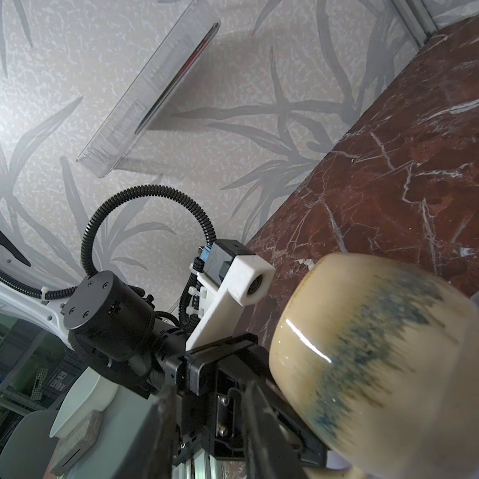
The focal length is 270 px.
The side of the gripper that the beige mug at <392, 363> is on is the right.
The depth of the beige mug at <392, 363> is 10.6 cm.
